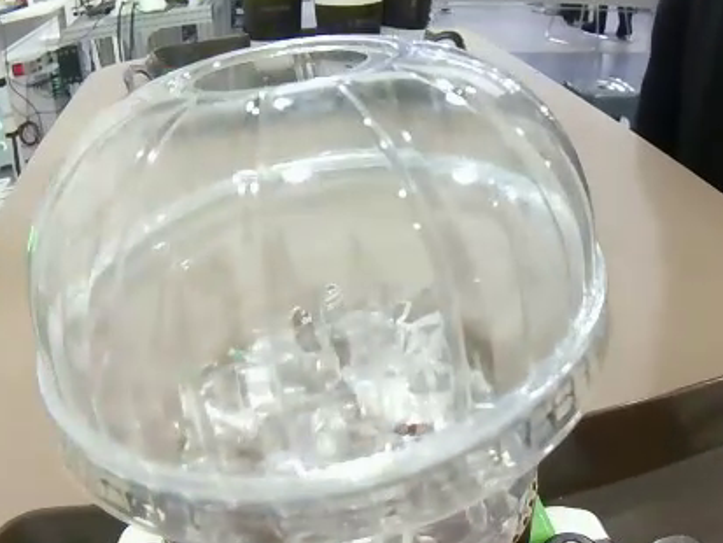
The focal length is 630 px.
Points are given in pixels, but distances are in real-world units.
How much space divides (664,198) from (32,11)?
7.602 ft

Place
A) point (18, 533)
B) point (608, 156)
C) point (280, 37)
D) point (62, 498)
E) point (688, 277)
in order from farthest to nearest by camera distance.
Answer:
point (280, 37)
point (608, 156)
point (688, 277)
point (62, 498)
point (18, 533)

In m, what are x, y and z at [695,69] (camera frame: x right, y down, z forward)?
(0.289, -0.179, 0.481)

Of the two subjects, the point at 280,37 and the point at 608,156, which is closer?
the point at 608,156

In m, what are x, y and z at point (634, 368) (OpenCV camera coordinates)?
(0.134, 0.049, 0.291)

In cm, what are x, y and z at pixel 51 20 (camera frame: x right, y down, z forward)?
(-124.1, -97.3, 216.3)

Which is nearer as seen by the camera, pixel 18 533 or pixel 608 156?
pixel 18 533

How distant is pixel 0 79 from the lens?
2172mm

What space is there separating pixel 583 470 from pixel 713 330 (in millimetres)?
139

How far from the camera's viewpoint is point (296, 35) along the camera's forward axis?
0.754m

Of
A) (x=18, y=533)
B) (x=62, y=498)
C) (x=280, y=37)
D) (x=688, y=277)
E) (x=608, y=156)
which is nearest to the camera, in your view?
(x=18, y=533)

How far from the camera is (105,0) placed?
227.7cm

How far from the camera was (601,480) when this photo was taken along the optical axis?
232 millimetres

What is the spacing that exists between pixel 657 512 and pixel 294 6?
0.689 meters

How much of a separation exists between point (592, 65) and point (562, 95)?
12.659ft

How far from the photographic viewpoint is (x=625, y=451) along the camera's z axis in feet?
0.765

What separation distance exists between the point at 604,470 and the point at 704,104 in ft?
1.229

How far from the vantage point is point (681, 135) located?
52.5cm

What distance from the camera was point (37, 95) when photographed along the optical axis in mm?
2528

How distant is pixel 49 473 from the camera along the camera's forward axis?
256 millimetres

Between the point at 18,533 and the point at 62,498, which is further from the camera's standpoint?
the point at 62,498

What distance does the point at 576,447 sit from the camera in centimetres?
23.0

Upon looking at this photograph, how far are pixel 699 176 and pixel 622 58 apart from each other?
4285 mm
